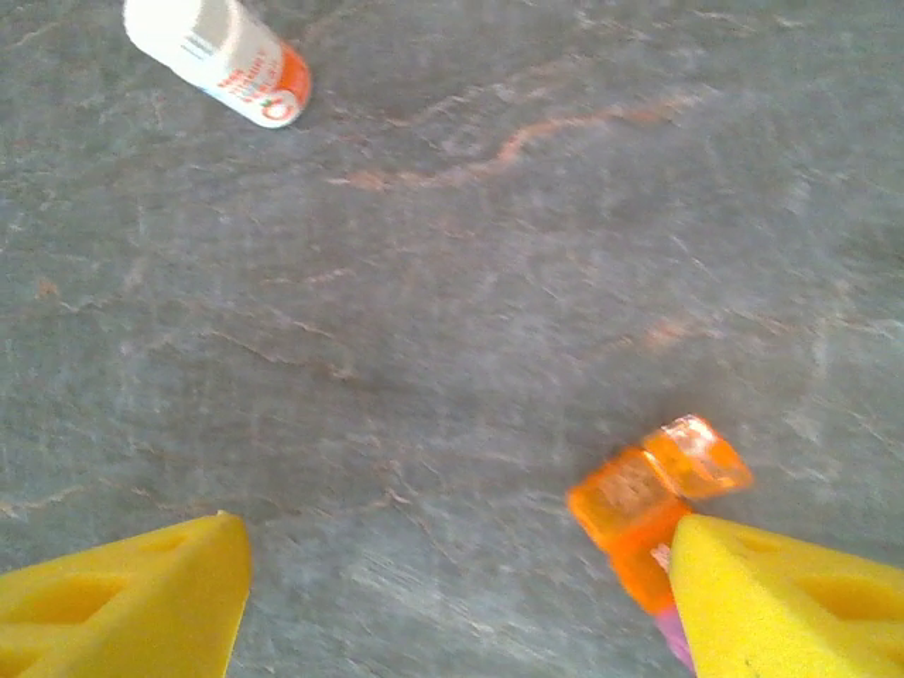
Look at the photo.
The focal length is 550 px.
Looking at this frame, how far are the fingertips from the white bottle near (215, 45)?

240 mm

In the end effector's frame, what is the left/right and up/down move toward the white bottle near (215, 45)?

left 106 mm; up 81 mm

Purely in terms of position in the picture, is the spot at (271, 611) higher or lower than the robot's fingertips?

lower

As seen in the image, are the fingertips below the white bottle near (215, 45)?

yes

